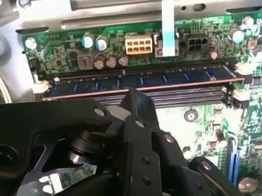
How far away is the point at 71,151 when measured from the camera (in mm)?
104

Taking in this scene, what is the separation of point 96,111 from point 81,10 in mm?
115

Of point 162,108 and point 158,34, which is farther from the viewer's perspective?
point 162,108

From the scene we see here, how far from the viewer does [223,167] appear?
25.5 centimetres

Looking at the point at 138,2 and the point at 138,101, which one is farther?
the point at 138,2

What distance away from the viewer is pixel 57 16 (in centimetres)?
20.2

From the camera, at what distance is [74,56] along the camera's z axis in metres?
0.206

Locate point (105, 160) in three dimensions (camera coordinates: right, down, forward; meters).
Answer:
(-0.010, 0.025, 0.109)

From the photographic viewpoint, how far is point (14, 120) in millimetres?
82

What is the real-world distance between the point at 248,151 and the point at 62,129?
0.681 ft

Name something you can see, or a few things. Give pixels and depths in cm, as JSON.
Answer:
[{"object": "ram", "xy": [142, 77], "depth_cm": 19.3}]

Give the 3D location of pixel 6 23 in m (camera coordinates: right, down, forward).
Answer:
(-0.078, -0.047, 0.171)

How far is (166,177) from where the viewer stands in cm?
9.9

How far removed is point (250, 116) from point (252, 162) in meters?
0.051

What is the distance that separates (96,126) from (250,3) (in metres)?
0.159

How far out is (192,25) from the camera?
19.7 centimetres

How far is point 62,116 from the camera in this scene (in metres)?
0.094

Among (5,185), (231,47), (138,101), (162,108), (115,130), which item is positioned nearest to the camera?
(5,185)
